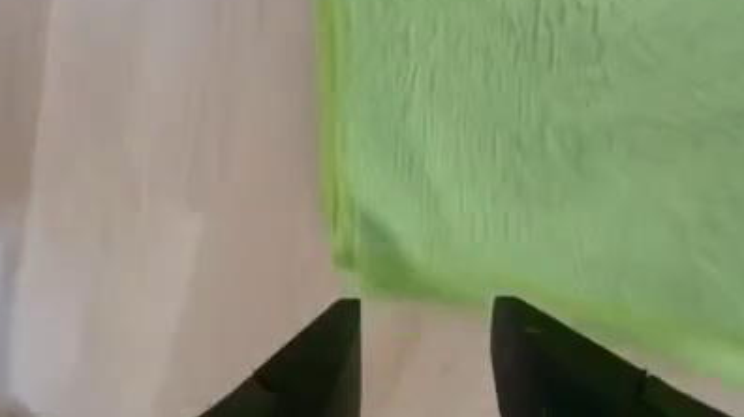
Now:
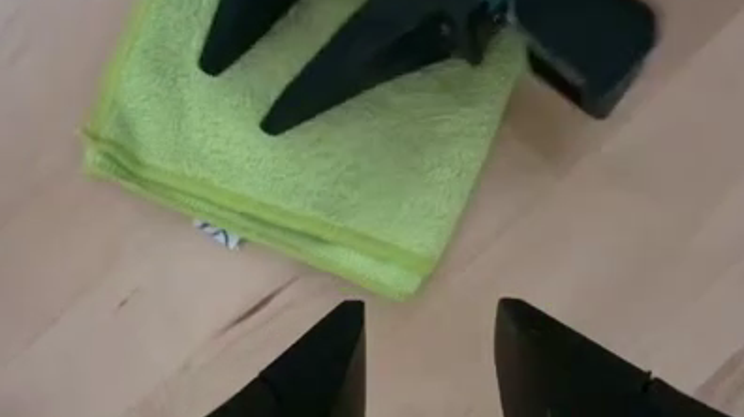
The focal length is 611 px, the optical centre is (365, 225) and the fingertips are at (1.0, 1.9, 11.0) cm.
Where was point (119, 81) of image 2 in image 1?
[345, 176]
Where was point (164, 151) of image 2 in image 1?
[434, 246]
